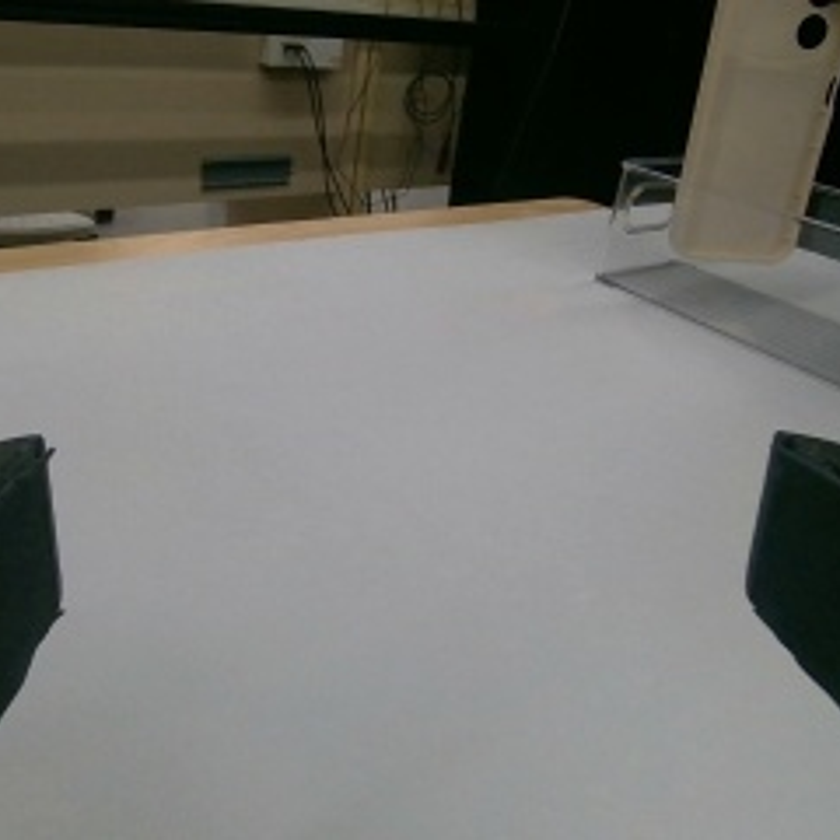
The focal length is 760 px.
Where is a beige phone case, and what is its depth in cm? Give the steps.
Pixel: (778, 40)
Edge pixels: (697, 111), (820, 139)
Size in pixels = sqrt((820 - 697)^2 + (139 - 111)^2) = 126 px
Real size: about 7.0 cm
Distance = focal length * real size / size in pixels = 760 * 7.0 / 126 = 42.2 cm
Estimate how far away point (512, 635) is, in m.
0.21
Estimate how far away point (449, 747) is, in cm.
17.9
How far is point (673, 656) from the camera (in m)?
0.21
